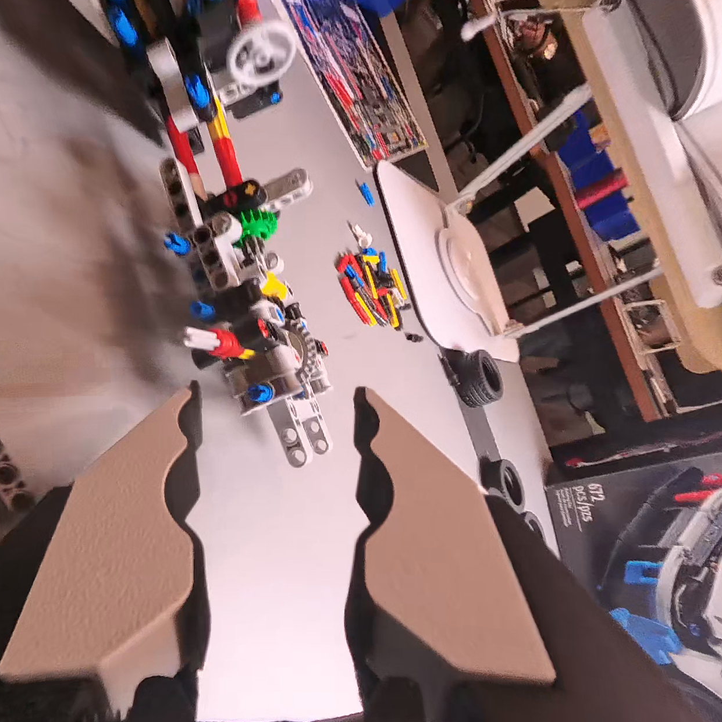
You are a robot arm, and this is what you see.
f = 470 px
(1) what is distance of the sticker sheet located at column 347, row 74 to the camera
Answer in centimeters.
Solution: Roughly 44.8 centimeters
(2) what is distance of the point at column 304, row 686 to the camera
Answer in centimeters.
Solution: Roughly 16.2 centimeters
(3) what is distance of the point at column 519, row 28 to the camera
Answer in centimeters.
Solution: Roughly 195.8 centimeters
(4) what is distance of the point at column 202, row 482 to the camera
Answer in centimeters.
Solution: Roughly 16.2 centimeters
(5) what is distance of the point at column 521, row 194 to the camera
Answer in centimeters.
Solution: Roughly 201.7 centimeters
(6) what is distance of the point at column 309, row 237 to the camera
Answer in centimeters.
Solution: Roughly 29.3 centimeters
